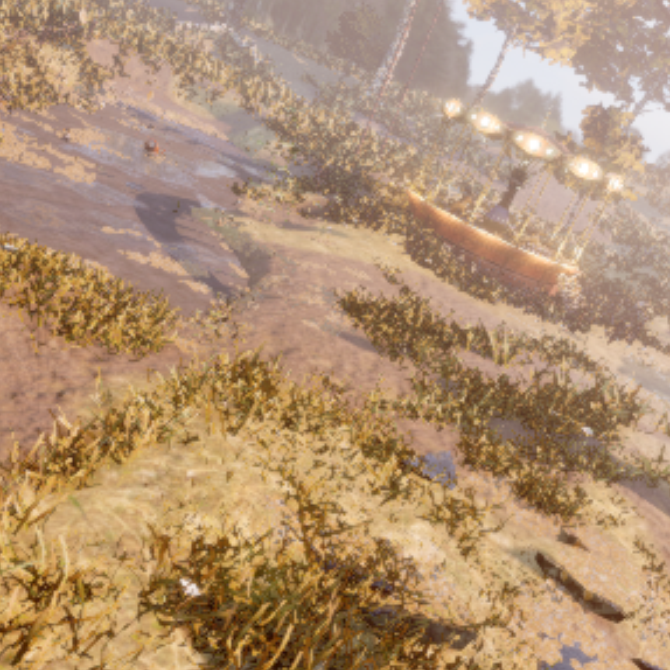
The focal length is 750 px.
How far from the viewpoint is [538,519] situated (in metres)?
9.70

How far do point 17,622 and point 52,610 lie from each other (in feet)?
1.05

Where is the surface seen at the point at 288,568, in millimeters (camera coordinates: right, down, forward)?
(-361, 1928, 6010)

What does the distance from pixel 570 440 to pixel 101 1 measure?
52.1 m

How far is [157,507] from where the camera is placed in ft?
20.7

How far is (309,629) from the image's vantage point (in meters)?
5.55

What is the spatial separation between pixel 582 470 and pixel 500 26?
6276 centimetres

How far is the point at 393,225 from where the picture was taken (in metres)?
24.7

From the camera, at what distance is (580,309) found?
28.3m

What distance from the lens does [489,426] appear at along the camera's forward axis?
12499 mm

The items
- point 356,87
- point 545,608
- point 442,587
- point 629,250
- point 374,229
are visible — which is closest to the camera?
point 442,587

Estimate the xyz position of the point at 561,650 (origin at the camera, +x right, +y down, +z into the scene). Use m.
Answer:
(2.44, 3.39, 7.56)

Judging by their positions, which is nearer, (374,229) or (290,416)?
(290,416)

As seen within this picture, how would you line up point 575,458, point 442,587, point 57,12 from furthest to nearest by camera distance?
point 57,12
point 575,458
point 442,587

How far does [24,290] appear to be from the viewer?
9.88m

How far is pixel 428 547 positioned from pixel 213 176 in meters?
20.6

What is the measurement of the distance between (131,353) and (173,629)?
5499mm

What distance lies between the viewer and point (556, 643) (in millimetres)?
7611

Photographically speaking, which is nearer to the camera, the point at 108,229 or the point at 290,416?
the point at 290,416

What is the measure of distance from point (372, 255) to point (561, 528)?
13.4 metres

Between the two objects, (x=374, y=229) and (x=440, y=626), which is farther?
(x=374, y=229)

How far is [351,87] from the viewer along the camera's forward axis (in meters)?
67.9

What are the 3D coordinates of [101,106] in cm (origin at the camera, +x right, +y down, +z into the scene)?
(-839, -822, 2902)
